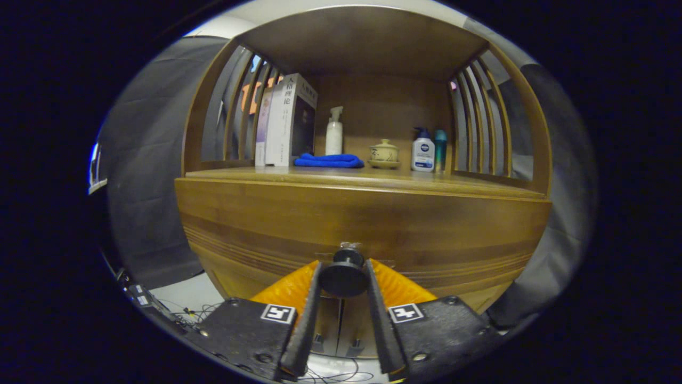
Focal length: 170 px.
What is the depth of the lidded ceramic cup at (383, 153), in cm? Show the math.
Physical span ≈ 6.9 cm
Edge pixels: (370, 152), (398, 155)
Span in the image = √((398 − 370)² + (155 − 152)²) = 28 px
Depth = focal length × physical span ÷ span in the image = 170 × 6.9 ÷ 28 = 41.9 cm
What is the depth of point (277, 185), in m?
0.144
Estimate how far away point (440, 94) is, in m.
0.390
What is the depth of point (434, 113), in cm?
41.4
